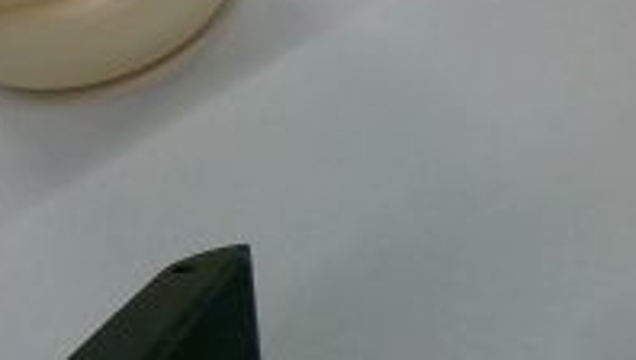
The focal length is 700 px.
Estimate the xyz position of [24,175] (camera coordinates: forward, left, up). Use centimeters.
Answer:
(22.7, 8.5, 0.1)

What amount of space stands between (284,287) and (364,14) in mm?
110

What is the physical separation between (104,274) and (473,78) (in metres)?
0.116

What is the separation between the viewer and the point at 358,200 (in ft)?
0.612

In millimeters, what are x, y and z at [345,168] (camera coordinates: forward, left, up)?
(195, -8, 3)

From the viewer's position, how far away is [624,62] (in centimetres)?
19.6

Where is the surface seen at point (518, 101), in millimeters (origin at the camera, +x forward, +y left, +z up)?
(196, -58, 23)

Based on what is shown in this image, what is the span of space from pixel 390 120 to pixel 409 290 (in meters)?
0.060

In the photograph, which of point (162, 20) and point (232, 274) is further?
point (162, 20)

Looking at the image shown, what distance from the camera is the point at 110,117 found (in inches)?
9.30

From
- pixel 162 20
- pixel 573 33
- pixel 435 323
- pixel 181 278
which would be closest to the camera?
pixel 181 278

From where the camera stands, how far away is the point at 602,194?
0.546 feet

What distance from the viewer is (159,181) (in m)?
0.211

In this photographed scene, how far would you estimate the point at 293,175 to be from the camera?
199 millimetres

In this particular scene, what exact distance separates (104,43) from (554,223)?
0.146 metres

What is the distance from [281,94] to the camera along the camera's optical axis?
0.224 meters

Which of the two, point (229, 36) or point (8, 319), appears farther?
point (229, 36)

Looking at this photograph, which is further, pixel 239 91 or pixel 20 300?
pixel 239 91

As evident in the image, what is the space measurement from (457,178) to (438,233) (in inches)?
0.73

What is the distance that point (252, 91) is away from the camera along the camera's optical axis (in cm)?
22.8

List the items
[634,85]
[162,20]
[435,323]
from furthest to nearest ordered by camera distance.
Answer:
[162,20]
[634,85]
[435,323]

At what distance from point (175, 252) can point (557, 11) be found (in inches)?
5.45

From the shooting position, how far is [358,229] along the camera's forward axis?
180 mm
